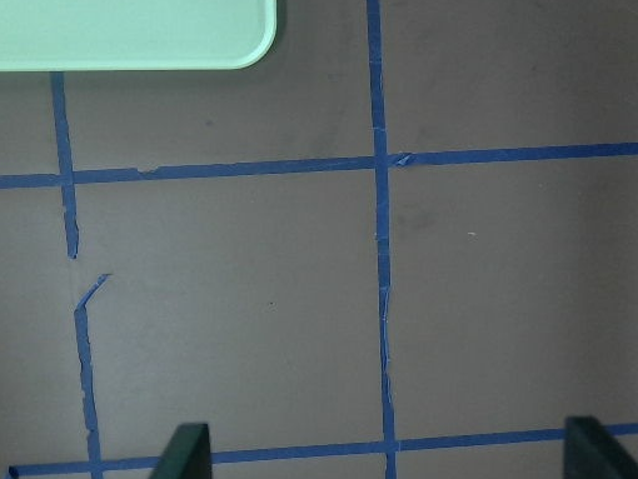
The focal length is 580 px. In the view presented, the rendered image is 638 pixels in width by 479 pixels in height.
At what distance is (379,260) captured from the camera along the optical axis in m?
0.470

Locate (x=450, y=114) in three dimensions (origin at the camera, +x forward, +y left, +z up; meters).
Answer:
(0.452, -0.104, 0.099)

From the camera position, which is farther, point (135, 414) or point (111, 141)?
point (135, 414)

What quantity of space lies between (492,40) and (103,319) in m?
0.378

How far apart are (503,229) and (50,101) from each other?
36.7 cm

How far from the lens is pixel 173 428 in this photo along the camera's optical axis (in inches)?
19.30

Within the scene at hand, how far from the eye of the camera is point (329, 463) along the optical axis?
0.499 meters

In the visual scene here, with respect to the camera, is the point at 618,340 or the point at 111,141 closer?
the point at 111,141

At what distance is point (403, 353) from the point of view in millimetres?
484

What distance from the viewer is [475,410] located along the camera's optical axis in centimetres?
49.4

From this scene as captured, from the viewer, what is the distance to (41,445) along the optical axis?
0.490 m

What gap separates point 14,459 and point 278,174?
322mm

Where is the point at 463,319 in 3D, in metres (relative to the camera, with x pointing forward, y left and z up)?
(0.480, -0.120, -0.066)

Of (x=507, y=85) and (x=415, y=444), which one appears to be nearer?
(x=507, y=85)

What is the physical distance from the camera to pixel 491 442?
499 millimetres

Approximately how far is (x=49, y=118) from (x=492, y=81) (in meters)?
0.342

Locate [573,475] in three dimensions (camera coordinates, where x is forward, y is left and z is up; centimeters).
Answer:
(14.0, -6.2, -5.7)

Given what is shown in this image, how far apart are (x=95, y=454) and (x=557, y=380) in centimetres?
39.2

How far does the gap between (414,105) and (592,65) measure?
144 millimetres

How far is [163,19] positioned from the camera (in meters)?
0.436

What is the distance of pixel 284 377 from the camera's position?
1.591 ft
